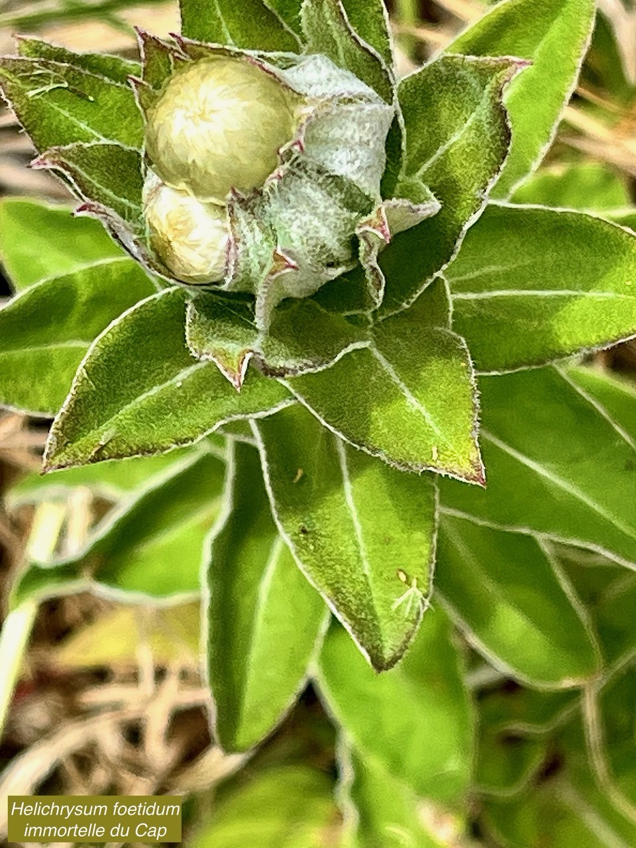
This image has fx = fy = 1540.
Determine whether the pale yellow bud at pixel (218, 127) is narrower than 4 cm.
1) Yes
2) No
1
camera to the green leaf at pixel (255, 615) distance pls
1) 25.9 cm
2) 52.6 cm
1
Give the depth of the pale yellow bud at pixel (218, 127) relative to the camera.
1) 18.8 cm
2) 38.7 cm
1
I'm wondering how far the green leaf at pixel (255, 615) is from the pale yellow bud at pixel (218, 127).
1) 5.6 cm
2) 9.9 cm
2
